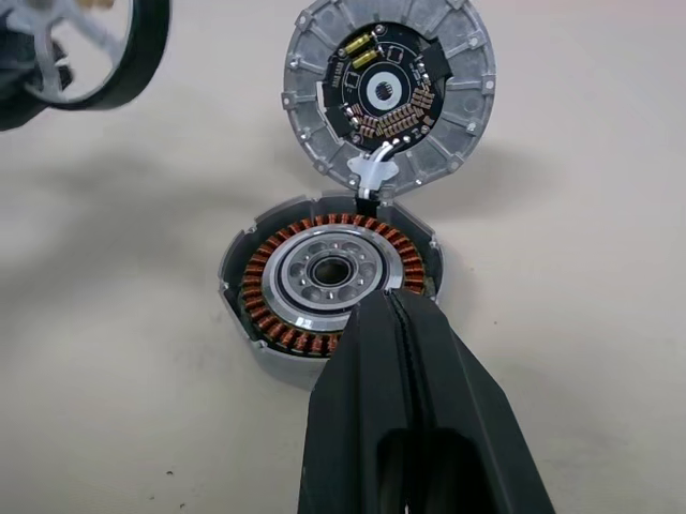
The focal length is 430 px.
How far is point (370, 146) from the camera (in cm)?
19.8
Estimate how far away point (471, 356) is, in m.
0.075
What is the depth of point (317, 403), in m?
0.068
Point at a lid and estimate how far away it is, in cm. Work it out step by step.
Pixel: (389, 79)
Opposite edges: (282, 99), (493, 99)
Size in pixels = 493 - 282 = 211 px
Real size ≈ 9.2 cm
Depth = focal length * real size / size in pixels = 430 * 9.2 / 211 = 18.7 cm
